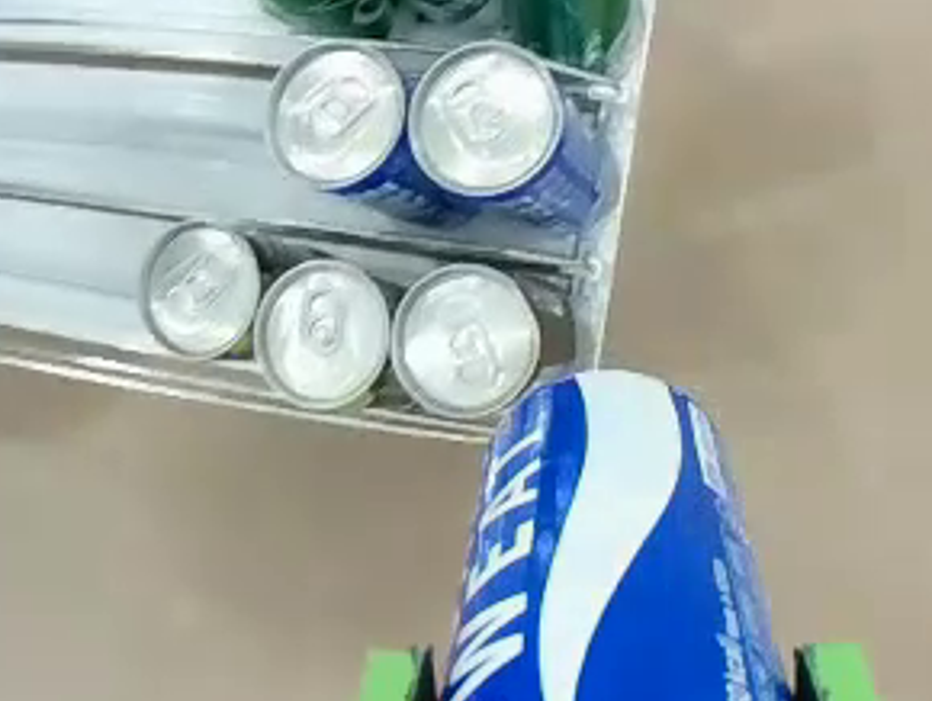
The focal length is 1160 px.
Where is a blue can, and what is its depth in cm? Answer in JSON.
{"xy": [499, 139], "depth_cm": 37.5}
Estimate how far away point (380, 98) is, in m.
0.380
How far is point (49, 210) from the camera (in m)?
0.545
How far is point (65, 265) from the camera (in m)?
0.543
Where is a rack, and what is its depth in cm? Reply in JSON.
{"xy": [114, 69], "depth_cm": 54.2}
